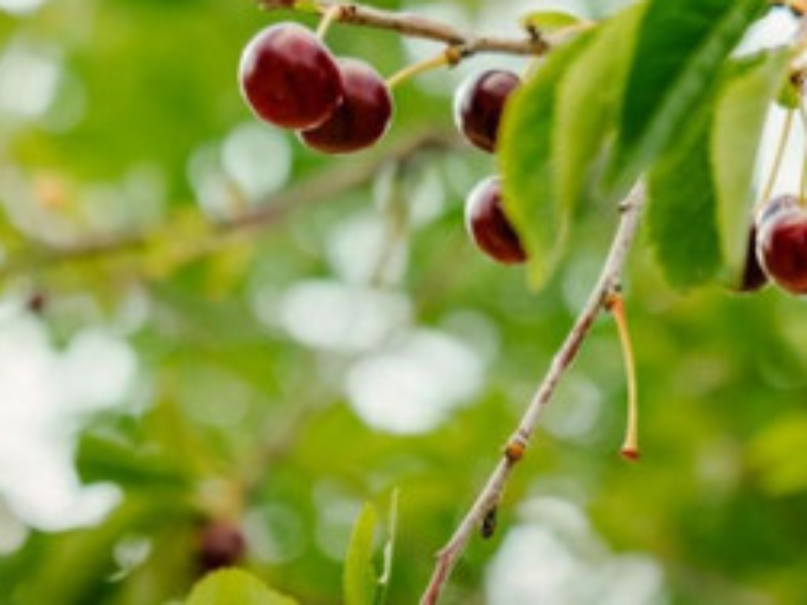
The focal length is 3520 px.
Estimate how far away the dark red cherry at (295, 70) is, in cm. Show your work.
Edges: (289, 21), (289, 131)
Real size ≈ 2.2 cm
Apparent size = 131 - 21 = 110 px
Depth = focal length × real size / apparent size = 3520 × 2.2 / 110 = 70.4 cm
